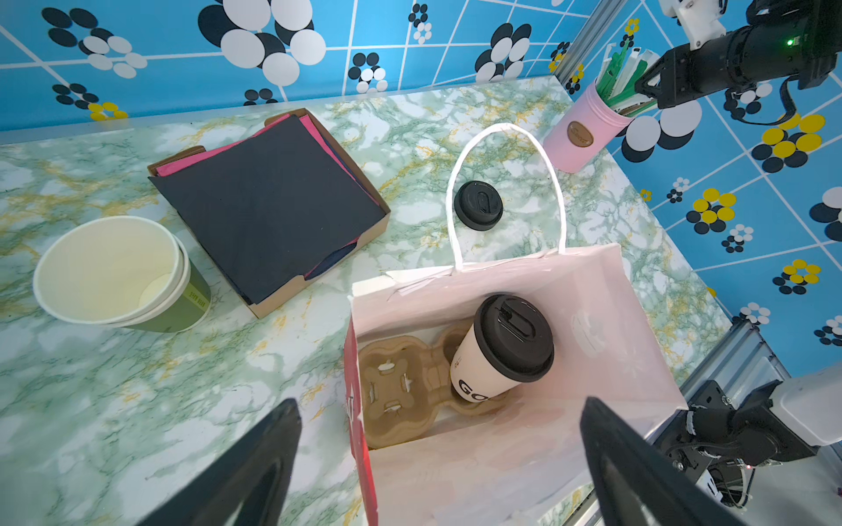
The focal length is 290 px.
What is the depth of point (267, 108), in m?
0.480
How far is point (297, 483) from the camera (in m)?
0.299
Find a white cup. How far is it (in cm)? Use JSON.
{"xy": [478, 369], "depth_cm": 27.6}
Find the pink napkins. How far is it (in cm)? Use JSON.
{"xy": [312, 126], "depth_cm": 41.0}
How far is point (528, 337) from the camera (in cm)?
26.6
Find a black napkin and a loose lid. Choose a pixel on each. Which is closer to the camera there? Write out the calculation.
Black napkin: pixel (268, 201), depth ≈ 36.2 cm
Loose lid: pixel (478, 205), depth ≈ 45.2 cm
Compare the depths: 36.2 < 45.2
Answer: black napkin
